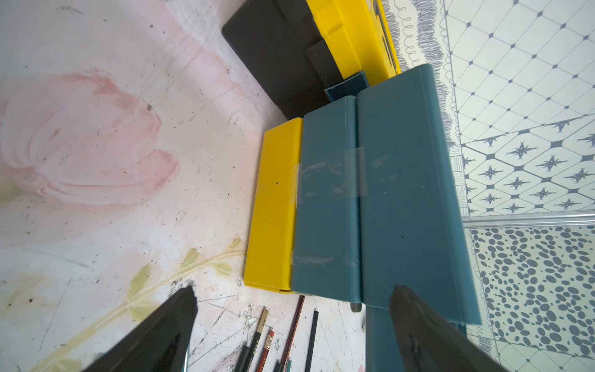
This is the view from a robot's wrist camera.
Using the gripper's own axes, the move from the fingertips to the black pencil at (315, 319) is 1.5 inches right, 11.0 inches down and 6.4 inches forward.
Along the tool axis, the yellow lowest drawer at (267, 273) sits beyond the tool tip by 4.1 inches.
The side-to-side move that centers the gripper on the yellow lowest drawer at (267, 273) is 1.1 inches left.
